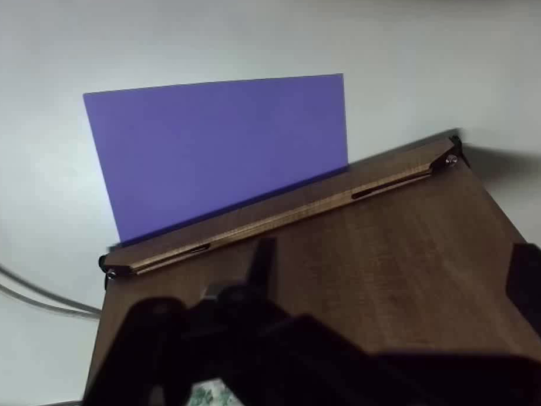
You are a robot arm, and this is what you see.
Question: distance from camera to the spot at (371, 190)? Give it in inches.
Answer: 16.7 in

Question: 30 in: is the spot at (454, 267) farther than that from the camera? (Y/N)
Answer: N

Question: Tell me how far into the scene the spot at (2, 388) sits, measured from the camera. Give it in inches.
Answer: 22.5 in

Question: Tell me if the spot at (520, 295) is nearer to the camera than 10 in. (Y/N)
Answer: Y

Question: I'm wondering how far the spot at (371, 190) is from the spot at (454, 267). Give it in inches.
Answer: 4.6 in

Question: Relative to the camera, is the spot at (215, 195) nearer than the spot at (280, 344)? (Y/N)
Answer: N

